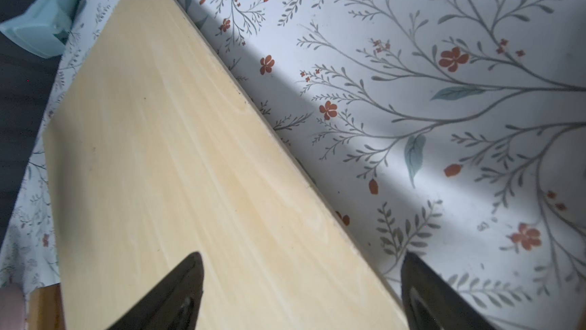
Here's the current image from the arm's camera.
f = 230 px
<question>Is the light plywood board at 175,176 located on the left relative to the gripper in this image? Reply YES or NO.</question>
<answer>YES</answer>
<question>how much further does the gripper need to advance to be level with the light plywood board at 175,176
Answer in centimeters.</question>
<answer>Roughly 10.0 centimeters</answer>
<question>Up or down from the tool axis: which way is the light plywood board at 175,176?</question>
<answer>Down</answer>
